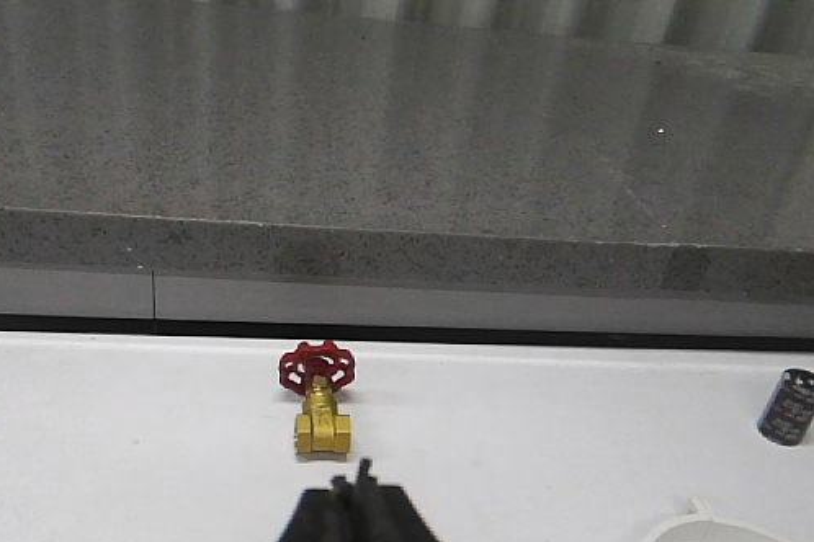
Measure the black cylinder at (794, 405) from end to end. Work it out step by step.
Physical size ≈ 5.2 cm
Endpoints: (776, 441), (811, 372)
Size in pixels = √((811 − 776)² + (441 − 372)²) = 77 px
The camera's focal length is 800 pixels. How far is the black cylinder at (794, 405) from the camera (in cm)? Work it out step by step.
Distance = focal length × physical size / size in pixels = 800 × 5.2 / 77 = 54.0 cm
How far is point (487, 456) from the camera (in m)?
0.520
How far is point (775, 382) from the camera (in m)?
0.625
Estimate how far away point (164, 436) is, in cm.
50.5
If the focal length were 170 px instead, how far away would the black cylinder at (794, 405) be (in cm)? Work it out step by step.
Distance = focal length × physical size / size in pixels = 170 × 5.2 / 77 = 11.5 cm
